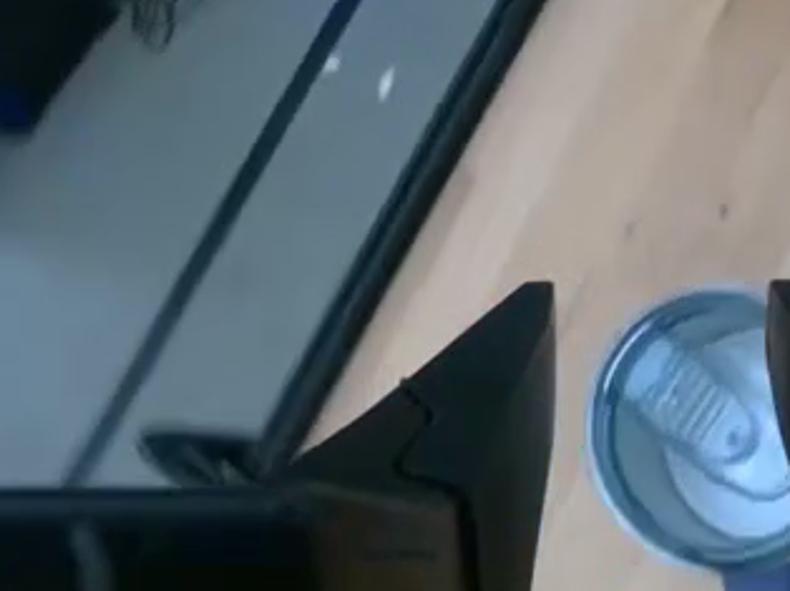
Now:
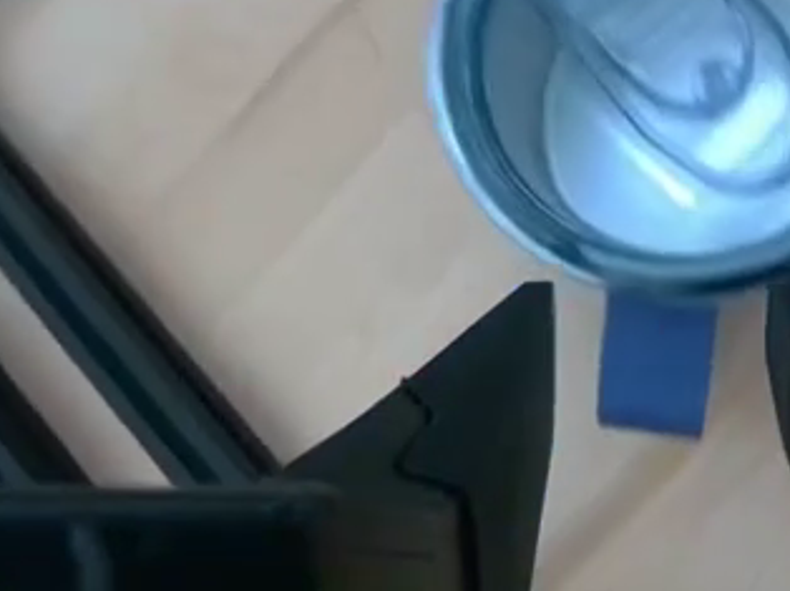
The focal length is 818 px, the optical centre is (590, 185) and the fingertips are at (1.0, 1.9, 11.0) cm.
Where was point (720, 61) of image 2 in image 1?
[738, 428]
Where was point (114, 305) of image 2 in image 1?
out of view
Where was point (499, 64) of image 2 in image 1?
[629, 455]
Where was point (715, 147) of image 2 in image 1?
[749, 477]
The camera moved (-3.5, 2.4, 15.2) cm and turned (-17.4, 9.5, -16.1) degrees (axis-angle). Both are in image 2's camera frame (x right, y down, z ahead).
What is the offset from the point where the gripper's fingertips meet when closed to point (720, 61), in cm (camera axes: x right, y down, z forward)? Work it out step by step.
In image 1: (738, 428)
Lens distortion: small
Without the rotation = (738, 428) rotated by (17.4, -9.5, 16.1) degrees = (563, 185)
Shift in x = 563 - 720 = -157 px
Pixels from centre = 563 - 590 = -27 px
Depth = (focal length · move right - pixels from centre · move ahead) / shift = (818 · (-3.5) - (-27) · 15.2) / (-157) = (-2863 - (-410.4)) / (-157) = -2452.6 / (-157) = 15.6 cm
Right of the camera = (x - centre x) · depth / focal length = (720 - 590) · 15.6 / 818 = 2.5 cm
Down from the camera = (y - centre y) · depth / focal length = (61 - 185) · 15.6 / 818 = -2.4 cm
Offset = (right, down, depth) - fingertips = (2.5, -2.4, 15.6) - (1.0, 1.9, 11.0) = (1.5, -4.3, 4.6) cm
Between the fingers? no
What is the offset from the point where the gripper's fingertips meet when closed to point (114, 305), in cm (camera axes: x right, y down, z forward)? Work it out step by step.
In image 1: out of view, so can't triangulate
Depth ≈ 26.4 cm
Right of the camera = (x - centre x) · depth / focal length = (114 - 590) · 26.4 / 818 = -15.4 cm
Down from the camera = (y - centre y) · depth / focal length = (305 - 185) · 26.4 / 818 = 3.9 cm
Offset = (right, down, depth) - fingertips = (-15.4, 3.9, 26.4) - (1.0, 1.9, 11.0) = (-16.4, 2.0, 15.4) cm
Between the fingers? no
